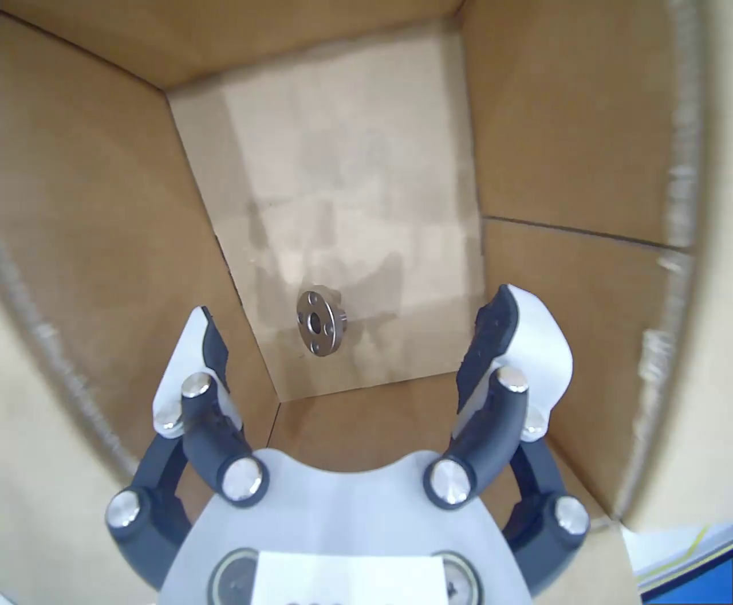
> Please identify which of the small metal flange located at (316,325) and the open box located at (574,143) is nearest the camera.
the open box
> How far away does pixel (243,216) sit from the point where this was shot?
~22.0 centimetres
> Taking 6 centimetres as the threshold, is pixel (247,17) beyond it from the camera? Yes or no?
yes
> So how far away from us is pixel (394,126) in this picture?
~19.6 centimetres
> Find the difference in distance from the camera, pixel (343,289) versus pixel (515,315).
~15.4 centimetres
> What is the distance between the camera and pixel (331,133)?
~19.8 centimetres
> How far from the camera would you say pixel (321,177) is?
~20.9 centimetres
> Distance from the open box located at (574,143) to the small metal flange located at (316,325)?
~20.0 centimetres
